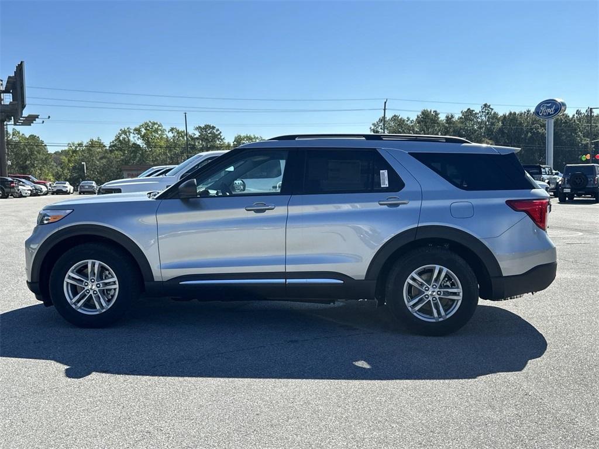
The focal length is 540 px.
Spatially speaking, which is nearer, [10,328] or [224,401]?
[224,401]

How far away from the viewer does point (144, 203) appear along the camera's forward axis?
5.35 metres

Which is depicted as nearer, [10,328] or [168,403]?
[168,403]

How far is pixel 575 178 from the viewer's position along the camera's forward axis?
27.2 meters

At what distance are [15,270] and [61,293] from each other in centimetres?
389

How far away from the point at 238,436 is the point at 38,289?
3216 mm

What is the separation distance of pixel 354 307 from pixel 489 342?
1718mm

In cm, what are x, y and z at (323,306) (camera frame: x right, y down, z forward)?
(28, 97, 643)

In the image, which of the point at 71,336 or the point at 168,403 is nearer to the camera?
the point at 168,403

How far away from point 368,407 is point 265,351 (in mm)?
1363

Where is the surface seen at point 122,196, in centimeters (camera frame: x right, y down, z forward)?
(-194, -31, 593)

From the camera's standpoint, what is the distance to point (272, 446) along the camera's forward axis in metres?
3.12

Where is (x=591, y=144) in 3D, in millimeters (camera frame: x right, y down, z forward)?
(34365, -9410, 63719)

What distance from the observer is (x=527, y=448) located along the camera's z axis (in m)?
3.09

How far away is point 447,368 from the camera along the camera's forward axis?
4391 mm

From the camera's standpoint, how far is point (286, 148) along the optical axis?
212 inches

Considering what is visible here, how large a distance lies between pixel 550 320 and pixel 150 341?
13.5ft

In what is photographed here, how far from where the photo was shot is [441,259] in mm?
5102

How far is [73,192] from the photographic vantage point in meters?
68.4

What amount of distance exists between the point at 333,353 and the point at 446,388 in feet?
3.48

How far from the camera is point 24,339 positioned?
201 inches

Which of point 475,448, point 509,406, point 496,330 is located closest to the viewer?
point 475,448

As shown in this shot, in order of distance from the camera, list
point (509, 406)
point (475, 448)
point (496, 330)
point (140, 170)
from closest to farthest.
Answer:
point (475, 448) → point (509, 406) → point (496, 330) → point (140, 170)
